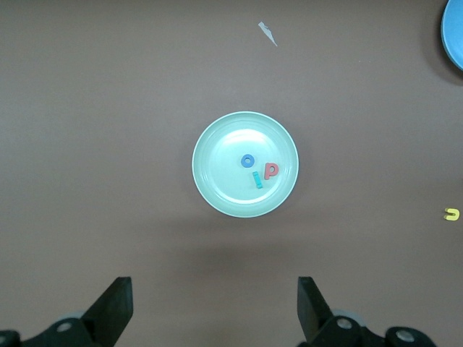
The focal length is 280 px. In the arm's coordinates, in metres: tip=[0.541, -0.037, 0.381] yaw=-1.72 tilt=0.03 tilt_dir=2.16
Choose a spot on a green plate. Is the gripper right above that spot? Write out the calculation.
Green plate: at (221, 185)
Spot straight below the gripper: (233, 187)
Gap right in the image: about -0.025 m
Gap up in the image: about 0.003 m
Image right, in the arm's axes = (cos(yaw), sin(yaw)) = (cos(-1.72), sin(-1.72)) = (-0.149, -0.989)
Image up, in the arm's axes = (-sin(yaw), cos(yaw)) = (0.989, -0.149)
Move = gap right * image right + gap up * image up = -0.025 * (-0.149, -0.989) + 0.003 * (0.989, -0.149) = (0.007, 0.024) m
Goal = tip + move = (0.541, -0.037) + (0.007, 0.024) = (0.548, -0.013) m
Distance to move = sqrt(0.007^2 + 0.024^2) = 0.025 m
Lined up (within 0.02 m)? 0.025 >= 0.02, so no
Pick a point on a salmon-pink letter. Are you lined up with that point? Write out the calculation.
Salmon-pink letter: at (270, 170)
Spot straight below the gripper: (233, 187)
Gap right in the image: about 0.071 m
Gap up in the image: about 0.029 m
Image right, in the arm's axes = (cos(yaw), sin(yaw)) = (cos(-1.72), sin(-1.72)) = (-0.149, -0.989)
Image up, in the arm's axes = (-sin(yaw), cos(yaw)) = (0.989, -0.149)
Move = gap right * image right + gap up * image up = 0.071 * (-0.149, -0.989) + 0.029 * (0.989, -0.149) = (0.018, -0.075) m
Goal = tip + move = (0.541, -0.037) + (0.018, -0.075) = (0.559, -0.112) m
Distance to move = sqrt(0.018^2 + (-0.075)^2) = 0.077 m
Lined up (within 0.02 m)? 0.077 >= 0.02, so no
